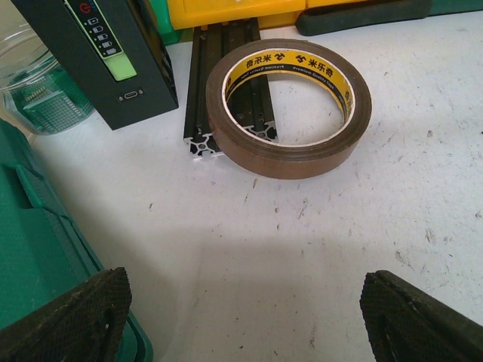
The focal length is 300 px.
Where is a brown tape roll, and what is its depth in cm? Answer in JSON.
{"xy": [311, 60], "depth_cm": 19.1}
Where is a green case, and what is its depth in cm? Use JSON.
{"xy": [47, 256], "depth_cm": 12.7}
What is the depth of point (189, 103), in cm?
20.7
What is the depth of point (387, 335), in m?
0.09
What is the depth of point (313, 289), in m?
0.14
